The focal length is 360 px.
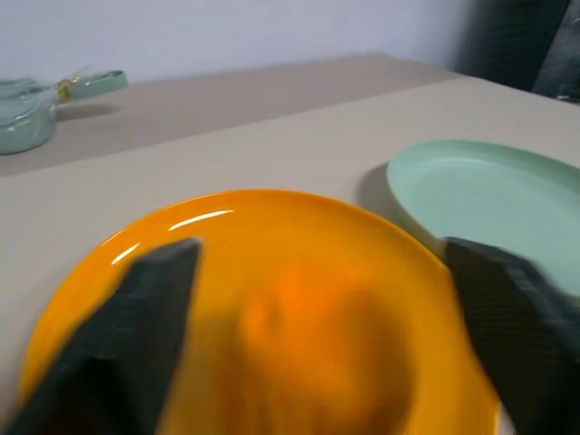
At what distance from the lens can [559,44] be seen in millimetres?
893

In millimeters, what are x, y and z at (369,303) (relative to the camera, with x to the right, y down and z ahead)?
(40, 43, 183)

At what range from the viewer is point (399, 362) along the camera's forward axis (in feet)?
0.509

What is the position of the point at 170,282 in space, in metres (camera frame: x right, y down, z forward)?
(-0.026, 0.013, 0.077)

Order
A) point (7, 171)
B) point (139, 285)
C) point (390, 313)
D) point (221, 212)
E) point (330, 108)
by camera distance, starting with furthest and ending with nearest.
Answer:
1. point (330, 108)
2. point (7, 171)
3. point (221, 212)
4. point (390, 313)
5. point (139, 285)

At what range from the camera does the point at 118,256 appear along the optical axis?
7.19 inches

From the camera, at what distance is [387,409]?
0.454ft

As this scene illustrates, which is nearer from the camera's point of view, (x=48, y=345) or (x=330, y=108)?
(x=48, y=345)

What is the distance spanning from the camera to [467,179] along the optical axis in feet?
0.986

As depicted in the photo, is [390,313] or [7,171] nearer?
[390,313]

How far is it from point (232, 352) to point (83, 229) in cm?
13.7

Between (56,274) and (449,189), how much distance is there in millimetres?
276

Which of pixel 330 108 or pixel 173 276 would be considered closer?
pixel 173 276

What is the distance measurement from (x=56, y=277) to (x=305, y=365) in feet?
0.455

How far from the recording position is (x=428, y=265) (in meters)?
0.192

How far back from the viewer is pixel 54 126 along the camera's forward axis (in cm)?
34.2

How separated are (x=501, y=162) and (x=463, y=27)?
0.775 m

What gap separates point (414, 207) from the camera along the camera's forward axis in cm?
25.7

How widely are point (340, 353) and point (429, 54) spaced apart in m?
0.910

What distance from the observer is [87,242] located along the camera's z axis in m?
0.210

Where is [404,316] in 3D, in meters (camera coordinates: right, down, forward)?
(0.056, 0.048, 0.177)

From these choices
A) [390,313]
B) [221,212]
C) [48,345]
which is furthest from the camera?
[221,212]

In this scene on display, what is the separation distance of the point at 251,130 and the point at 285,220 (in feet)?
0.569
